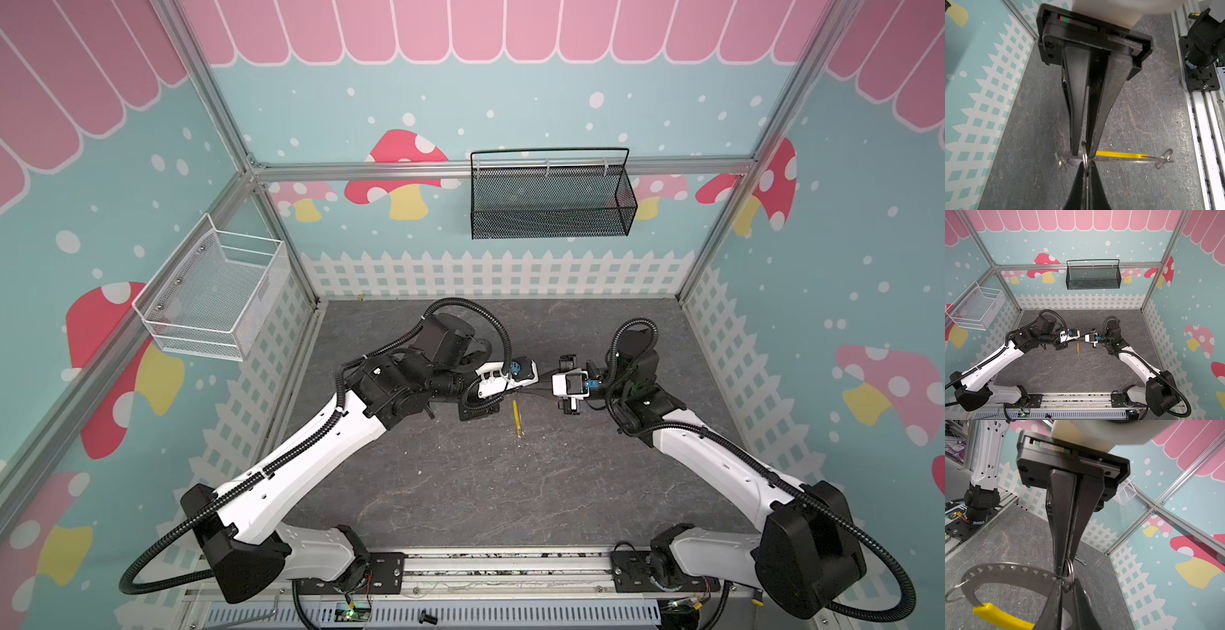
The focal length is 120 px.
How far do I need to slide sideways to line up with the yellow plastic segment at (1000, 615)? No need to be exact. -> Left: 6cm.
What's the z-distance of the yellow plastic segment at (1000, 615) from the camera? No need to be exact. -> 11cm.
